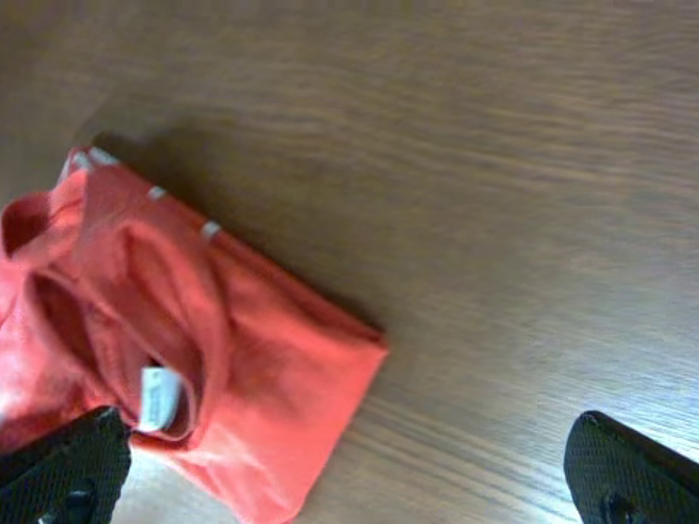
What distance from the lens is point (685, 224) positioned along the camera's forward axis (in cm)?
20.5

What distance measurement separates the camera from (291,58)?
0.250 meters

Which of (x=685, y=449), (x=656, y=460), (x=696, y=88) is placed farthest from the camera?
(x=685, y=449)

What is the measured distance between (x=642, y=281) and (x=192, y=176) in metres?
0.248

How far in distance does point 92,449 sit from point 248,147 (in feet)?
0.695

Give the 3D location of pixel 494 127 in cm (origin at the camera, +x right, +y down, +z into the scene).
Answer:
(6.8, -6.4, 22.3)

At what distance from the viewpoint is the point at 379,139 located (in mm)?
243

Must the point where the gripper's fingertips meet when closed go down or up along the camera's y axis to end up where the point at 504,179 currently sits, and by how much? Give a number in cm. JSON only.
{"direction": "up", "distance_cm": 7.4}

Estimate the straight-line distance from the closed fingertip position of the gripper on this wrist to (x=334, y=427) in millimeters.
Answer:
172

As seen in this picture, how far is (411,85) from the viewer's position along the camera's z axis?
0.760 ft

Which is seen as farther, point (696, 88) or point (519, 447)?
point (519, 447)

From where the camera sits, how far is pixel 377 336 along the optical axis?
259 millimetres

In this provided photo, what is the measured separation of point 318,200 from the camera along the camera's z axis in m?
0.261

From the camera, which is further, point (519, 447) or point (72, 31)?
point (72, 31)

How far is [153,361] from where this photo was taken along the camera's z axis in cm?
25.7

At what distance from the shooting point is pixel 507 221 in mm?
230

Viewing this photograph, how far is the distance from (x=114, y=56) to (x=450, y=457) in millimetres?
313

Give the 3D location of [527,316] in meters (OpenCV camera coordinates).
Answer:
(0.089, 0.027, 0.236)

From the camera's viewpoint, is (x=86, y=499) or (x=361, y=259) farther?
(x=361, y=259)

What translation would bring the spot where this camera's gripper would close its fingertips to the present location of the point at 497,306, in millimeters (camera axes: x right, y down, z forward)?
(76, -12, 146)

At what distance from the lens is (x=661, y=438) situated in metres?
0.226

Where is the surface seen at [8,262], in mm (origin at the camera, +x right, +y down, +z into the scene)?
(-200, 0, 274)

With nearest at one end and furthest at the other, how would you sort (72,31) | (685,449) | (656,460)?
(656,460)
(685,449)
(72,31)

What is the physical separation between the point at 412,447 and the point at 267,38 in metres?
0.243

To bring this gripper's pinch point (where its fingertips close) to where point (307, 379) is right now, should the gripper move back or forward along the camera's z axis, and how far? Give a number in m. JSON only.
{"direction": "forward", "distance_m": 0.160}

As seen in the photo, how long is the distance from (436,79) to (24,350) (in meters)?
0.288

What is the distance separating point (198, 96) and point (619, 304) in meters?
0.249
